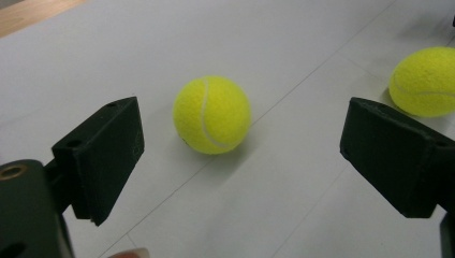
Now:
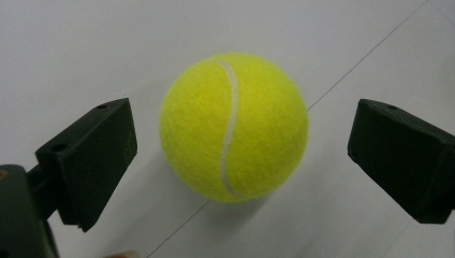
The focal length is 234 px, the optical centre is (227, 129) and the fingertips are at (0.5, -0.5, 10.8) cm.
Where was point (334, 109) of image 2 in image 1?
[281, 114]
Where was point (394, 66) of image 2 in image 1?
[320, 88]
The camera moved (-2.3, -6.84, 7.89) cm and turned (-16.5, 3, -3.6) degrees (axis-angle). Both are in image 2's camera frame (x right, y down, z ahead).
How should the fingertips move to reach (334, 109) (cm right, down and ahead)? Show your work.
In image 1: (281, 114)
Lens distortion: small
Corrected for the turn = (281, 114) rotated by (16.5, -3, 3.6) degrees = (274, 47)
Disparity in y = 47 − 109 = -62 px
Pixels from centre = 47 − 129 = -82 px
Depth = (focal length × move down − pixels from centre × move ahead) / disparity = (234 × (-6.84) − (-82) × 7.89) / (-62) = (-1600.56 − (-646.98)) / (-62) = -953.58 / (-62) = 15.4 cm
Right of the camera = (x − centre x) × depth / focal length = (334 − 227) × 15.4 / 234 = 7.0 cm
Down from the camera = (y − centre y) × depth / focal length = (109 − 129) × 15.4 / 234 = -1.3 cm
Offset = (right, down, depth) − fingertips = (7.0, -1.3, 15.4) − (0.5, -0.5, 10.8) = (6.5, -0.8, 4.6) cm
Would closing now pinch that exact spot? no
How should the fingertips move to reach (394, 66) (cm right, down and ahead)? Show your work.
In image 1: (320, 88)
Lens distortion: small
Corrected for the turn = (320, 88) rotated by (16.5, -3, 3.6) degrees = (319, 21)
Disparity in x = 319 − 394 = -75 px
Pixels from centre = 319 − 227 = 92 px
Depth = (focal length × move right − pixels from centre × move ahead) / disparity = (234 × (-2.3) − 92 × 7.89) / (-75) = (-538.2 − 725.88) / (-75) = -1264.08 / (-75) = 16.9 cm
Right of the camera = (x − centre x) × depth / focal length = (394 − 227) × 16.9 / 234 = 12.1 cm
Down from the camera = (y − centre y) × depth / focal length = (66 − 129) × 16.9 / 234 = -4.5 cm
Offset = (right, down, depth) − fingertips = (12.1, -4.5, 16.9) − (0.5, -0.5, 10.8) = (11.6, -4.0, 6.1) cm
Would closing now pinch that exact spot? no
